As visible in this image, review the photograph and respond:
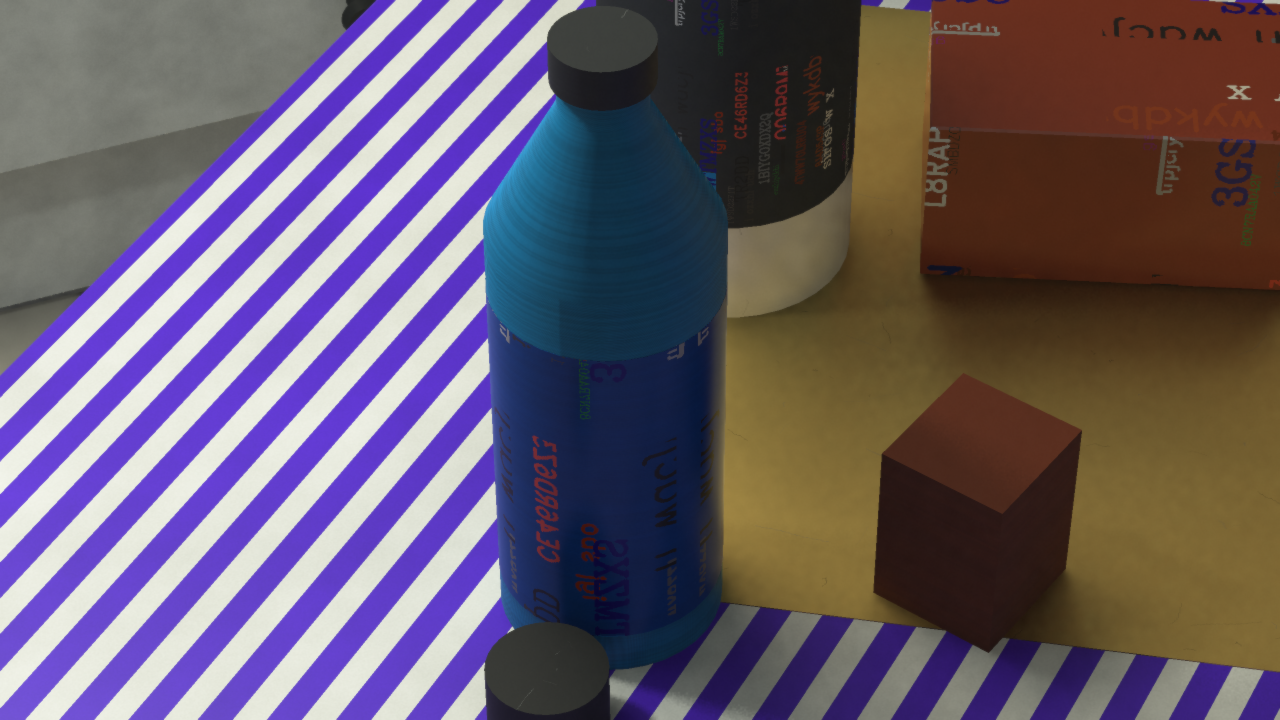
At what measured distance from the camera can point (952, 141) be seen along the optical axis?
42.97 inches

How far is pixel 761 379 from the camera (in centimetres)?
109.3

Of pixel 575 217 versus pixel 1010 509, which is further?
pixel 1010 509

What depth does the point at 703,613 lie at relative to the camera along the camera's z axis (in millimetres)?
1001

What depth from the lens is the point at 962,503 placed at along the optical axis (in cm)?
96.8

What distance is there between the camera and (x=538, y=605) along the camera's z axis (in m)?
0.987

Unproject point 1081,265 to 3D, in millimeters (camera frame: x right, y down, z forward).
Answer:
(153, -33, 1123)

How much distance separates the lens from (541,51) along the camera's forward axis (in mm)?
1230

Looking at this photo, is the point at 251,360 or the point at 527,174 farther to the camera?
the point at 251,360

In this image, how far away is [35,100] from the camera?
2018mm

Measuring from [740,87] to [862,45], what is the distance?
191mm

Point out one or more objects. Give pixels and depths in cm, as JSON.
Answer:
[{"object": "block", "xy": [975, 511], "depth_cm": 96.6}]

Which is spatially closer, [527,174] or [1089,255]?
[527,174]

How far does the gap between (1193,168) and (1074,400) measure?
8.8cm

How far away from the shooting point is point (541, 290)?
2.949ft

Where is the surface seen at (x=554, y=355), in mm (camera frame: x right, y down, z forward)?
(-24, -1, 913)

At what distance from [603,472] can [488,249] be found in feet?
0.249

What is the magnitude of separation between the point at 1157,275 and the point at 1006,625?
17.7 cm
